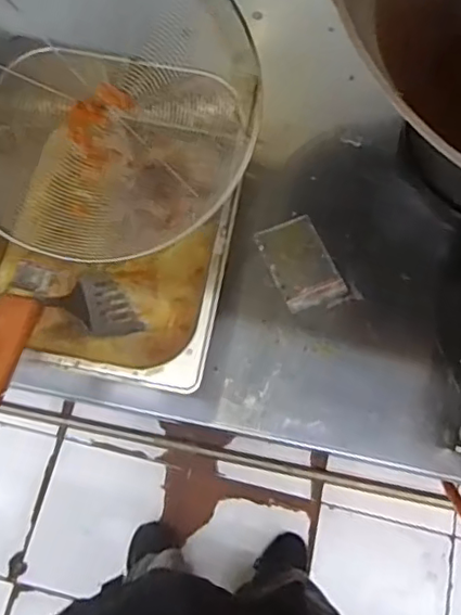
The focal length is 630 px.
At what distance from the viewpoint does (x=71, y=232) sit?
2.226 feet

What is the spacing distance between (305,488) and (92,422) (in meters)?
0.513

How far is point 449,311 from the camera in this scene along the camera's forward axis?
0.761 meters

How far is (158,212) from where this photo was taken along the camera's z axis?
692 millimetres

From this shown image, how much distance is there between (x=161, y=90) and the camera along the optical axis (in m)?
0.572

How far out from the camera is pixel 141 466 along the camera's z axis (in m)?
1.489

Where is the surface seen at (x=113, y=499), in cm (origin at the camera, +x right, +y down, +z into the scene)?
(-26.6, 42.7, 148.0)

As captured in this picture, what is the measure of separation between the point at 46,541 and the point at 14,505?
105 millimetres

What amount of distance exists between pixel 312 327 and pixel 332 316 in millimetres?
26

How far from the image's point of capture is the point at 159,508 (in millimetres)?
1467

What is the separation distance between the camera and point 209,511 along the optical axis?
1.465m

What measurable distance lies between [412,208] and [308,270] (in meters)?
0.243

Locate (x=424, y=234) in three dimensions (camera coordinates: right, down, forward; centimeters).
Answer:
(26.4, -10.2, 84.6)

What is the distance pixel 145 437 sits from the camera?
1504 millimetres

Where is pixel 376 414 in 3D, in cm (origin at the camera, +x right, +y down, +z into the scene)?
(15.4, 11.0, 67.7)

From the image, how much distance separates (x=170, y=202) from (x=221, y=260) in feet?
0.537

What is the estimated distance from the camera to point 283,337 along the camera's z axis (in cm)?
69.1

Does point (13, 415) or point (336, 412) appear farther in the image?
point (13, 415)

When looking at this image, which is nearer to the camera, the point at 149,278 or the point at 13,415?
the point at 149,278

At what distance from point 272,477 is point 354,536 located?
0.220 m
